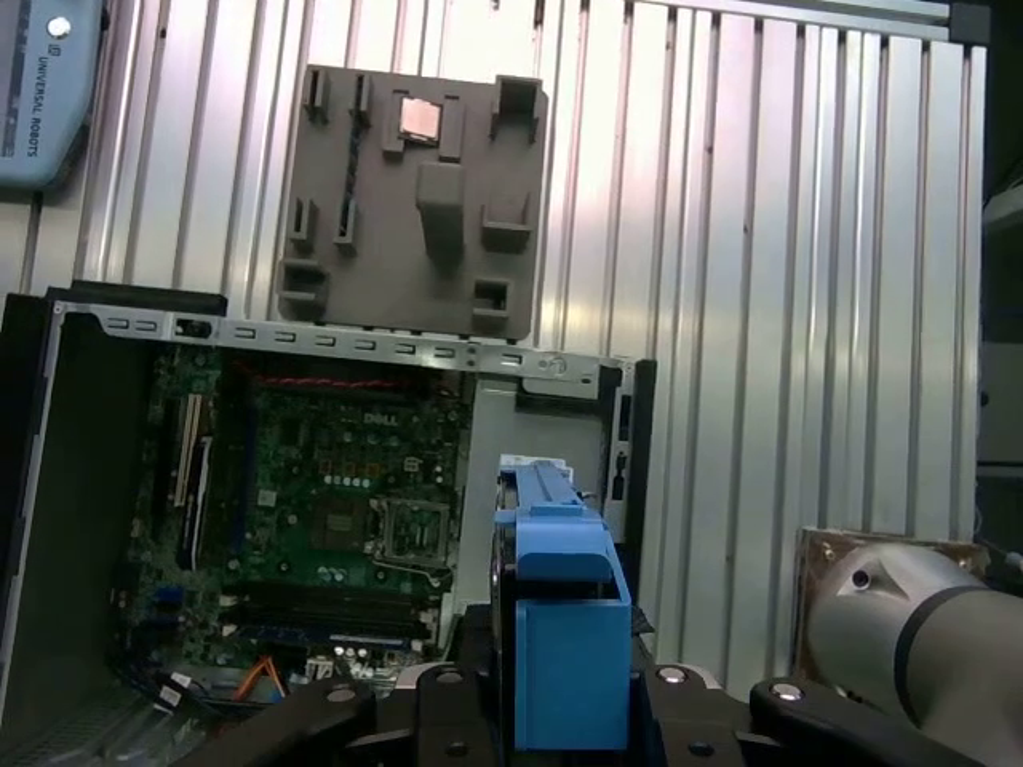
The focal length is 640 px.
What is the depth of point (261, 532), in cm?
48.9
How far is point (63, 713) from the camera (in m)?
0.40
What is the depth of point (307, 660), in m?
0.47
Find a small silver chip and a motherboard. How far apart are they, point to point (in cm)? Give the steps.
Small silver chip: pixel (421, 115), depth ≈ 52.6 cm
Motherboard: pixel (293, 536), depth ≈ 49.1 cm
Offset in the image plane ≈ 35.4 cm
Depth offset = 52.6 - 49.1 = 3.5 cm
Distance = sqrt(offset in the image plane^2 + depth offset^2) = sqrt(35.4^2 + 3.5^2) = 35.6 cm
